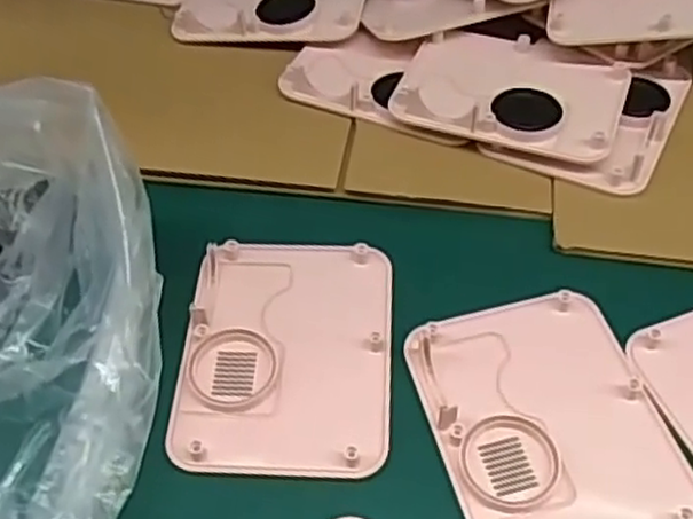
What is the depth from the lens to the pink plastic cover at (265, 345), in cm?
40.2
